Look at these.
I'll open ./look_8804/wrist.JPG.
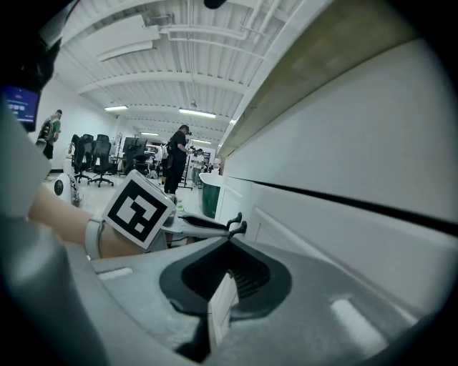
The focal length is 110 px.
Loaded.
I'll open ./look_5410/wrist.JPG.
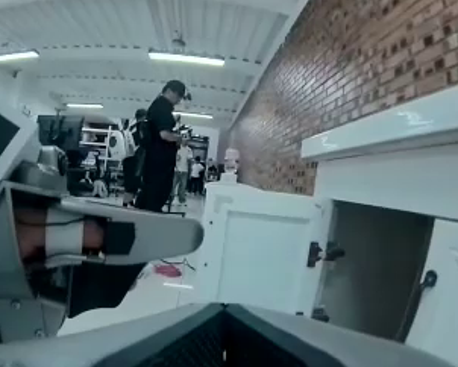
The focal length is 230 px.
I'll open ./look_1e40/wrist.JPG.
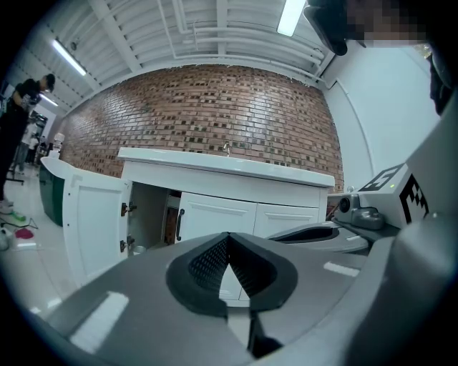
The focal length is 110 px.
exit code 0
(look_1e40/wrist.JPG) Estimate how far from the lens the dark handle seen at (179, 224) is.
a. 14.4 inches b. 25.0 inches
a.
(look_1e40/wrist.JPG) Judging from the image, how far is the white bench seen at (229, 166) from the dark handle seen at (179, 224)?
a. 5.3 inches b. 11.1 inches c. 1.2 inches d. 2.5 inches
b.
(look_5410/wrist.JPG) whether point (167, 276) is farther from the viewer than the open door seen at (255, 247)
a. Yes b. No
a.
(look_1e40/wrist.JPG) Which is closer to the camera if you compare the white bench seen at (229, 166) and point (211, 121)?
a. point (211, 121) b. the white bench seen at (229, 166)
b.
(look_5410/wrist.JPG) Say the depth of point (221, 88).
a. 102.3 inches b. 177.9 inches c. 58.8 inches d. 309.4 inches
b.
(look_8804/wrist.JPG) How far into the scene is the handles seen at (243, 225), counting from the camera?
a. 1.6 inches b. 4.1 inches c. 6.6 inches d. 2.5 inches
c.
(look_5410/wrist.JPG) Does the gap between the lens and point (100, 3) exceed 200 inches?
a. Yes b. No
b.
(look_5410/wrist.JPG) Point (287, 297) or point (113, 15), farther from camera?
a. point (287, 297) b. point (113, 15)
b.
